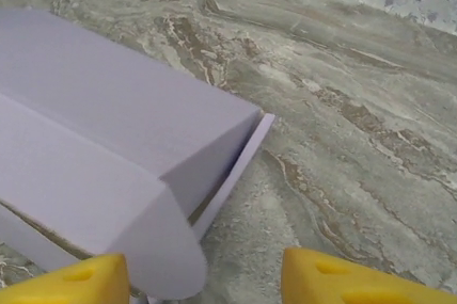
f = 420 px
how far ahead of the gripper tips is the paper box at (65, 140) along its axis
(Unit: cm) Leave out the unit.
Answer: 5.8
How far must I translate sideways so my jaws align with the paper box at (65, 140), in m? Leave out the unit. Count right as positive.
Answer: -0.048
